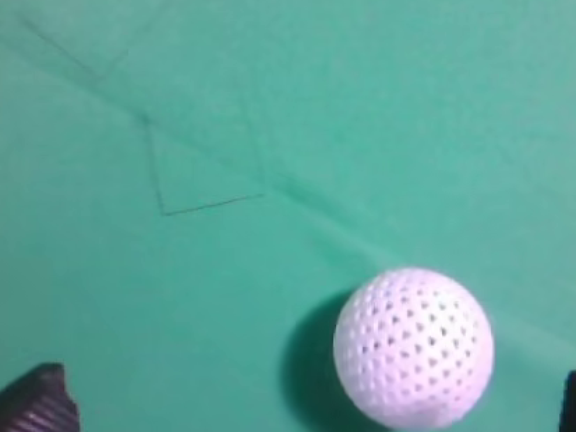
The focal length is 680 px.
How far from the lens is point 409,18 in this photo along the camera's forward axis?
214 mm

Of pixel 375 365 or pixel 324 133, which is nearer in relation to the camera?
pixel 375 365

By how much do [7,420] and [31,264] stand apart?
129mm

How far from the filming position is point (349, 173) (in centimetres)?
21.0

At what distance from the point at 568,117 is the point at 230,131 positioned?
0.341ft

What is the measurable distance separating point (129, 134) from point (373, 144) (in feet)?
0.25

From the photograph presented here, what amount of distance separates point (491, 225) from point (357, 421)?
71 mm

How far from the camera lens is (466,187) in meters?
0.21

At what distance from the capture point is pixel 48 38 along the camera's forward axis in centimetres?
22.3

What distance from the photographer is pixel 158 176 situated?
0.21 m

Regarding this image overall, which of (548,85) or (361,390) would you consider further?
(548,85)

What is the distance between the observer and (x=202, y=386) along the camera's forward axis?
0.675ft

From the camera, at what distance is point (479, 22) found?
21.2cm

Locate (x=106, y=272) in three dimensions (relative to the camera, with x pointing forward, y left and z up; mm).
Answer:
(213, 55, -17)

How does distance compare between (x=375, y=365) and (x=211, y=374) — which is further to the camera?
(x=211, y=374)

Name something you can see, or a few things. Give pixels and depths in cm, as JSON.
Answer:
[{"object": "ball", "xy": [414, 349], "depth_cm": 16.5}]

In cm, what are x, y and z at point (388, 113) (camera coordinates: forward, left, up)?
(21.1, -3.1, 3.2)

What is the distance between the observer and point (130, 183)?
21.5 centimetres
